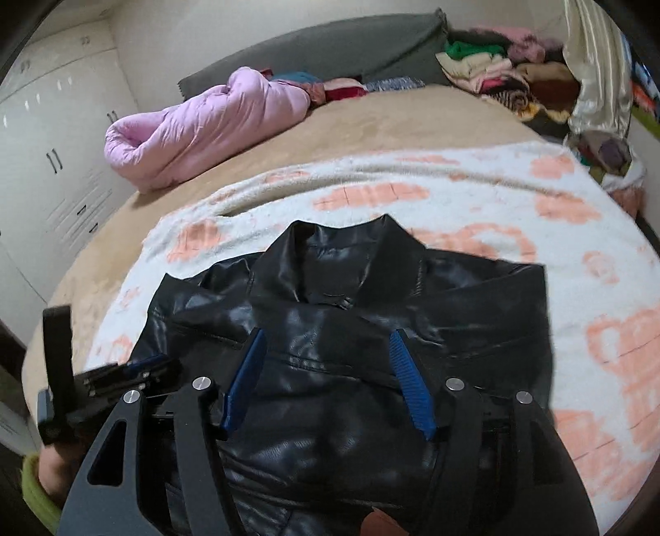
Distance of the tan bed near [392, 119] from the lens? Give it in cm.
roughly 72.8 cm
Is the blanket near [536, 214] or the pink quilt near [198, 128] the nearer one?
the blanket
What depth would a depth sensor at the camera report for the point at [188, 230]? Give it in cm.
roughly 42.3 cm
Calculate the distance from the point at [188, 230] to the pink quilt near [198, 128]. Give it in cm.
roughly 56.5 cm
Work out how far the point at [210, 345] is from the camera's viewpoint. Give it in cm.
roughly 22.1 cm
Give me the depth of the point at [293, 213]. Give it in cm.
roughly 40.6 cm
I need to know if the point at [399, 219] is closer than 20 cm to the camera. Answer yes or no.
no
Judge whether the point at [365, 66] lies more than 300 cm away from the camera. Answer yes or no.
no
